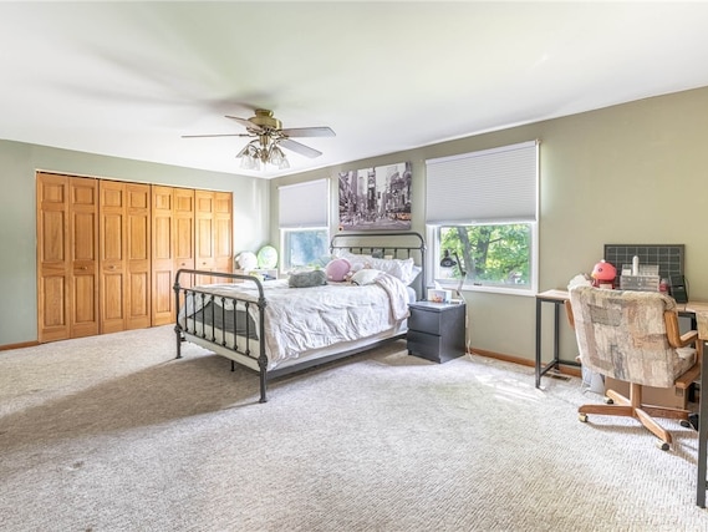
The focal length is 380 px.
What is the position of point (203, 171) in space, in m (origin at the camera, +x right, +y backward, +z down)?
(-2.42, -6.22, -1.53)

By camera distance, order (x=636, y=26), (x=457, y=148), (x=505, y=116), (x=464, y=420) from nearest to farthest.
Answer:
(x=636, y=26)
(x=464, y=420)
(x=505, y=116)
(x=457, y=148)

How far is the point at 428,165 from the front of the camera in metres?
4.67

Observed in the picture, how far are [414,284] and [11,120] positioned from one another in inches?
179

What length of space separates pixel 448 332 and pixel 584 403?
55.4 inches

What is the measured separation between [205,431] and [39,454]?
3.06 feet

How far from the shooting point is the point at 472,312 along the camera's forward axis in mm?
4391

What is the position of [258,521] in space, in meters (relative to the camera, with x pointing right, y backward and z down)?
(-0.43, -1.75, 1.16)

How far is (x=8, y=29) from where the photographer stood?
2198mm

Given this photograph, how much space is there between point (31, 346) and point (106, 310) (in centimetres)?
88

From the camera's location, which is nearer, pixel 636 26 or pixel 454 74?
pixel 636 26

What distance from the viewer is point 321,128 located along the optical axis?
3.07m

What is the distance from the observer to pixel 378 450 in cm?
235

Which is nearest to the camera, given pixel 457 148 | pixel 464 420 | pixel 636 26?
pixel 636 26

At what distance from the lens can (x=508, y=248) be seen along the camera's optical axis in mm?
4186

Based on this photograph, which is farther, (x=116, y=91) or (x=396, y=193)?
(x=396, y=193)

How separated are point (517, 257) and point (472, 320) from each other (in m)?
0.87

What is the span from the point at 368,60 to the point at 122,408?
3.11 metres

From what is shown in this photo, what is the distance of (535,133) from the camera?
3.82 m

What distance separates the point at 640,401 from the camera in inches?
102

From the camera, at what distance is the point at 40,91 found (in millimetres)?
3064

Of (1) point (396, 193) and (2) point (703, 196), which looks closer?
(2) point (703, 196)

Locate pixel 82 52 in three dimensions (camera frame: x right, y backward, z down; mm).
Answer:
(-1717, -2447, -1348)
